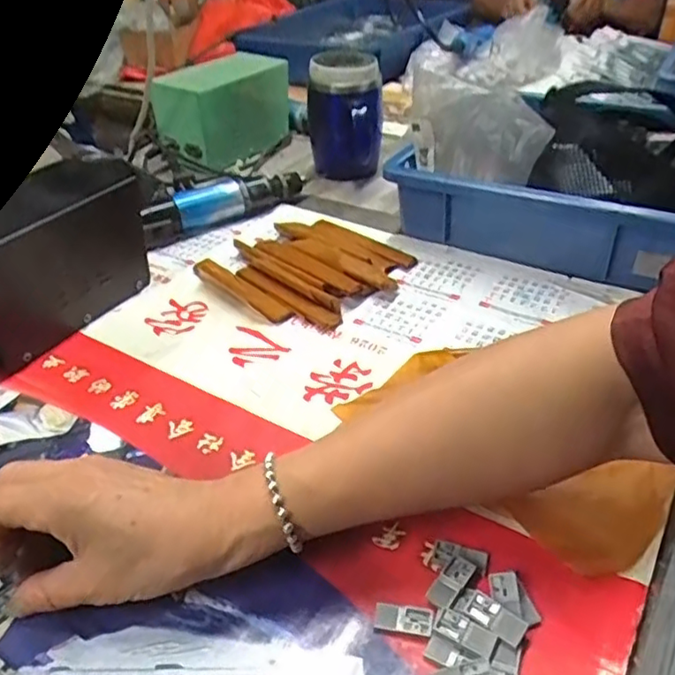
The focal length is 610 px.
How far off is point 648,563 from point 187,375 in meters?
0.324

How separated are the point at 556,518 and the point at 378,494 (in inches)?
4.22

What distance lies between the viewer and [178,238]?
2.108 ft

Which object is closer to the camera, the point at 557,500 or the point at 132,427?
the point at 557,500

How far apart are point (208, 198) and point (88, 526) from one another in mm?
425

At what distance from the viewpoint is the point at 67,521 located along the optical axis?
0.929 ft

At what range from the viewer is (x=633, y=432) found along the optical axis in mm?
288

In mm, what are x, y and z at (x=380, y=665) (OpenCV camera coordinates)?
(20, 153, 285)

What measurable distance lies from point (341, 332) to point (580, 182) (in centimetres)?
29.1

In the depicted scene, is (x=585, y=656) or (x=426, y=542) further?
(x=426, y=542)

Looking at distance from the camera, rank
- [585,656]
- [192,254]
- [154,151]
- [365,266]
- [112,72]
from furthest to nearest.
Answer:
[112,72] > [154,151] > [192,254] > [365,266] > [585,656]

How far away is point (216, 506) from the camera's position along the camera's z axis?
0.298 meters

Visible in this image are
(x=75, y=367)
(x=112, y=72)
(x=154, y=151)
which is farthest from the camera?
(x=112, y=72)

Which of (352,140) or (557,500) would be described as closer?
(557,500)

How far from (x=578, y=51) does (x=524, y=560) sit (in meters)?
1.153

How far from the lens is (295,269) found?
55.3cm

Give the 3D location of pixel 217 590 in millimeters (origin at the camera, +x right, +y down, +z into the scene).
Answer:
(-63, 133, 320)

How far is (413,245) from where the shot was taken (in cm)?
60.6

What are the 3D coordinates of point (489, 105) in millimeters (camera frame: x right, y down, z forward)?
(142, -217, 571)

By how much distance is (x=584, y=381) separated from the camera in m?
0.279

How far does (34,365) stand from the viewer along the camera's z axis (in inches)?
19.08

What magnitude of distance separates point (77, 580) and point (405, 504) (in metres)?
0.163

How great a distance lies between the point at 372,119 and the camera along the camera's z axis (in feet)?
2.360
